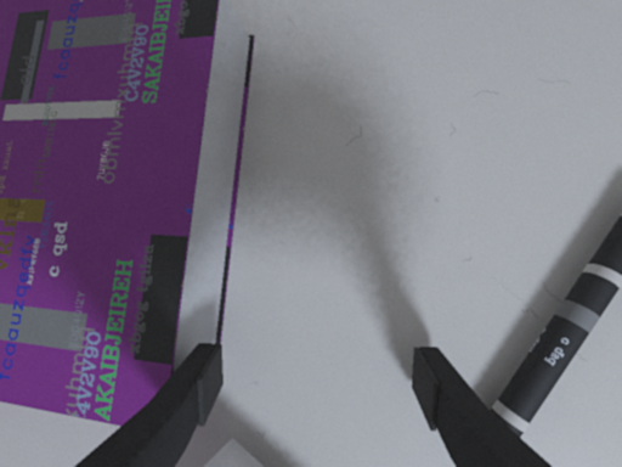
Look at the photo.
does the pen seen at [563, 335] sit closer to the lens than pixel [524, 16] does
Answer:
yes
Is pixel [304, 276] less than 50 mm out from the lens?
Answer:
no
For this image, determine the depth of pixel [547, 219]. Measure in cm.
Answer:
11.5 cm
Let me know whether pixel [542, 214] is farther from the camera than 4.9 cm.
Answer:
yes
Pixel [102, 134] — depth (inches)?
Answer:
4.7 in
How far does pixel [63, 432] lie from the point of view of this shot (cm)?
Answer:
14.1 cm
